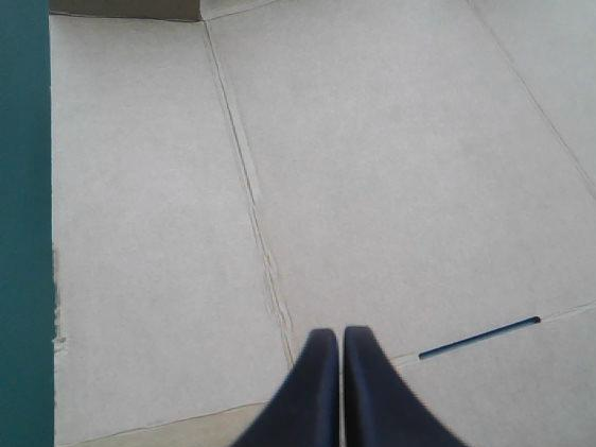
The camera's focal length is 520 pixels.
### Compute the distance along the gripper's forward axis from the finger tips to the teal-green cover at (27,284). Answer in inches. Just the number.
6.3

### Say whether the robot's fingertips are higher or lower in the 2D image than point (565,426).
higher

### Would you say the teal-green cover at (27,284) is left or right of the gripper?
left

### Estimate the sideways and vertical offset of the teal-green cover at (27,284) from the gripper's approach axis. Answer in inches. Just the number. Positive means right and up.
-6.6, -2.3

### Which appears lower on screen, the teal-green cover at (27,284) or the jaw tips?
the jaw tips

